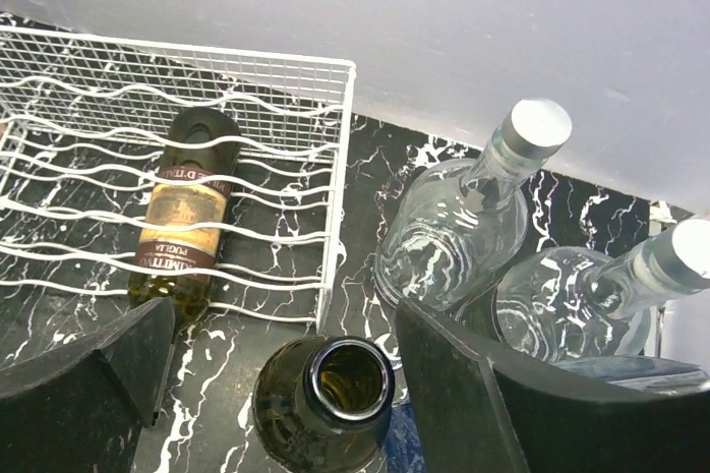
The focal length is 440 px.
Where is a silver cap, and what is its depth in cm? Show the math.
Location: (535, 126)
Edge pixels: (517, 153), (555, 103)
Size in pixels = √((555 - 517)² + (153 - 103)²) = 63 px
True size ≈ 3.4 cm
Depth = focal length · true size / size in pixels = 440 · 3.4 / 63 = 23.7 cm
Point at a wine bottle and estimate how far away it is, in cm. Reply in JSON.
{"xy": [191, 203], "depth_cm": 38.8}
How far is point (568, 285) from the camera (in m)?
0.29
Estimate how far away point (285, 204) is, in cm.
48.1
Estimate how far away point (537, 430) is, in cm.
6.6
